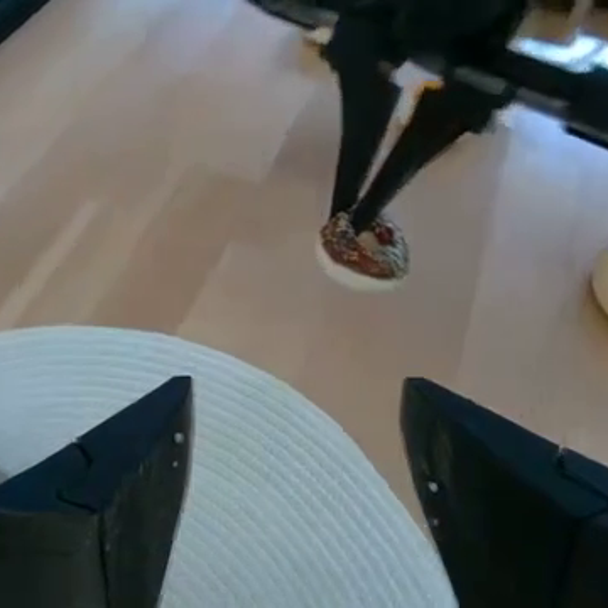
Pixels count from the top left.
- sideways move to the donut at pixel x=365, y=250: 5 centimeters to the right.
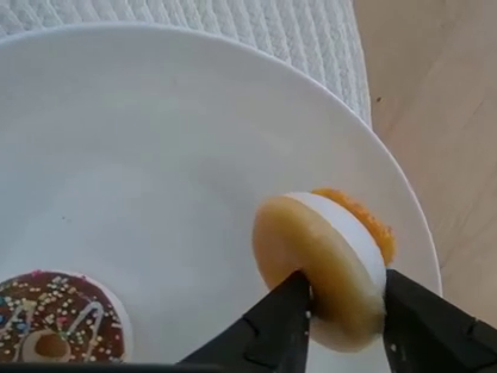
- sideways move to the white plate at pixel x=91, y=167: 7 centimeters to the left.
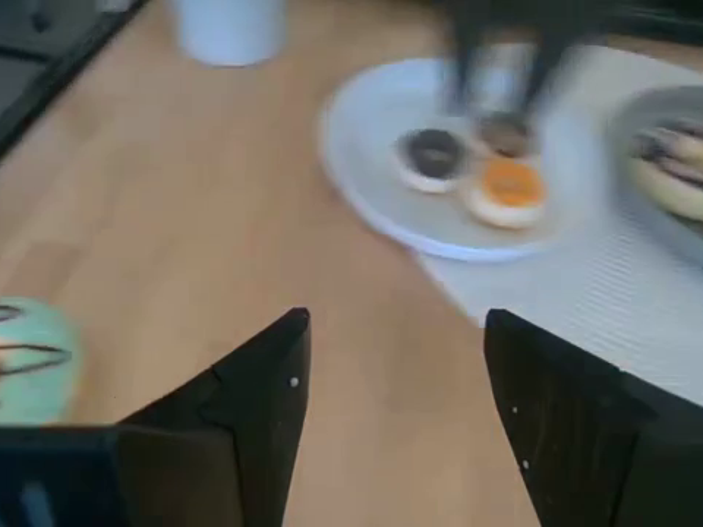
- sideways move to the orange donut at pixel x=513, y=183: 9 centimeters to the right.
